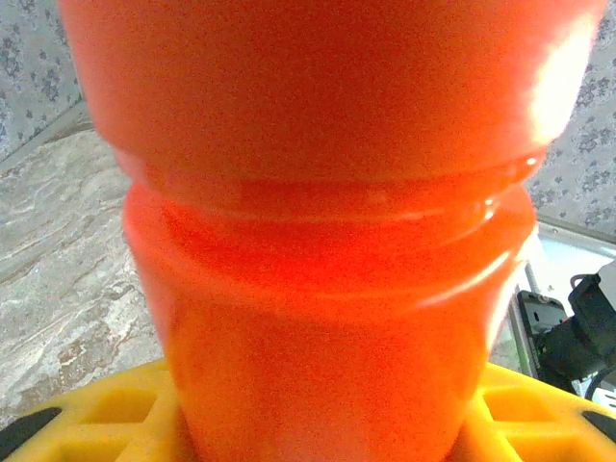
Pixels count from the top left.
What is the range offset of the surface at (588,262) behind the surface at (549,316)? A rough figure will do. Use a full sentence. The depth of the surface at (588,262) minus the depth of the surface at (549,316) comes out to 5 in.
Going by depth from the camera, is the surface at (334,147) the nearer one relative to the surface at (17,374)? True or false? True.
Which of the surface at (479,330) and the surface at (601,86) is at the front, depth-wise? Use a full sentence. In the depth comparison of the surface at (479,330) and the surface at (601,86), the closer one is the surface at (479,330).
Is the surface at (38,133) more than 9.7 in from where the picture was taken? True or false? True.
